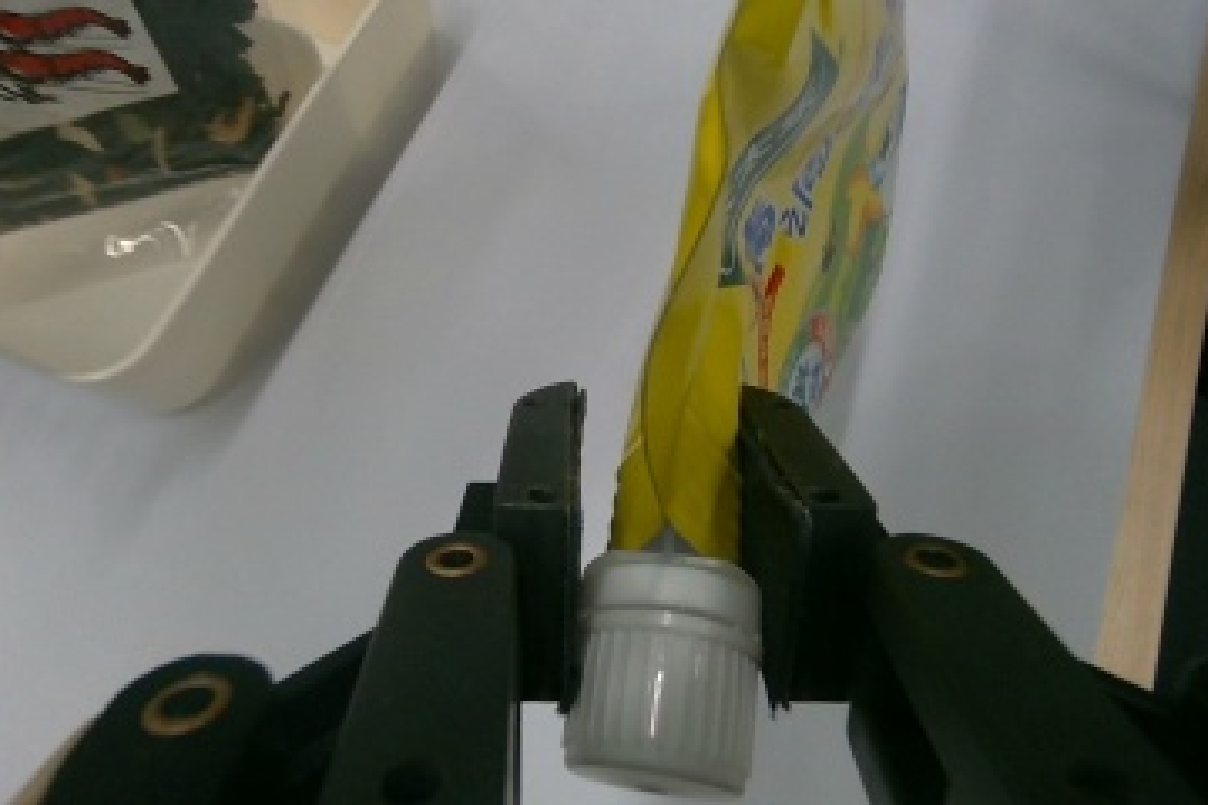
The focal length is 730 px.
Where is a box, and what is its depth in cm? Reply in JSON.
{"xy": [216, 310], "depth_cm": 24.6}
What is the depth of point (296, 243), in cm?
27.8
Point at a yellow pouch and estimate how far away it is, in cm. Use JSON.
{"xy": [719, 330], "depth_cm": 9.7}
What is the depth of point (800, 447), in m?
0.088
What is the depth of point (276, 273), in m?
0.273
